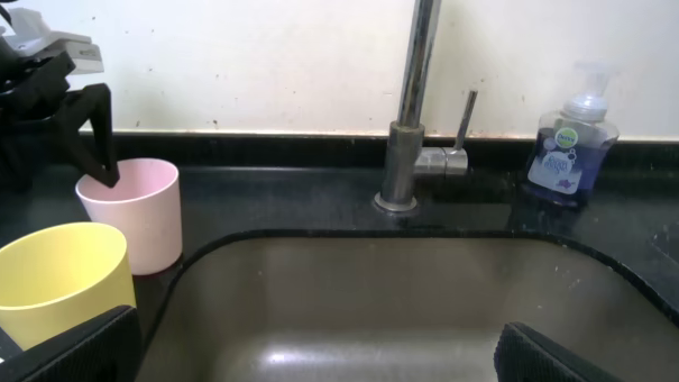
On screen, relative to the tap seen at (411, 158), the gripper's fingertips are lower.
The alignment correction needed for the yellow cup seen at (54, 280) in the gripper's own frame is 17.5 cm left and 8.2 cm down.
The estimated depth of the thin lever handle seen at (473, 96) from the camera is 38.3 cm.
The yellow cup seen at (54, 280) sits 22.3 cm from the gripper's fingertips.
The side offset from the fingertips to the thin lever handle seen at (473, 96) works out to 15.5 cm right.
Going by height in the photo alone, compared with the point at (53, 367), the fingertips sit higher.
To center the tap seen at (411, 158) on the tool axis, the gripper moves 9.5 cm right and 7.1 cm down.
